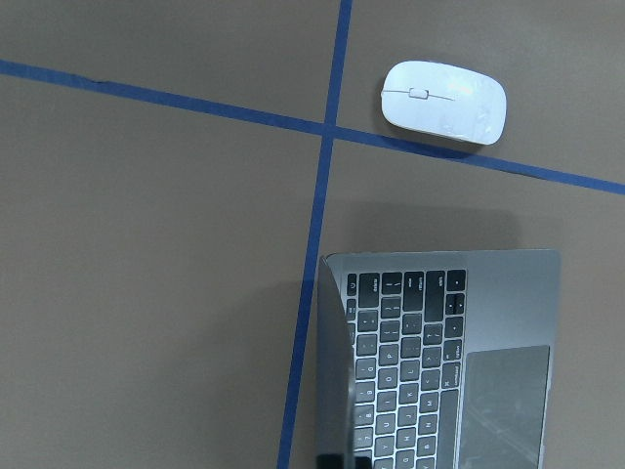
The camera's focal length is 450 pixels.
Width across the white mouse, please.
My estimate is 5.8 cm.
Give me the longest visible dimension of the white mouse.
About 10.9 cm, I think.
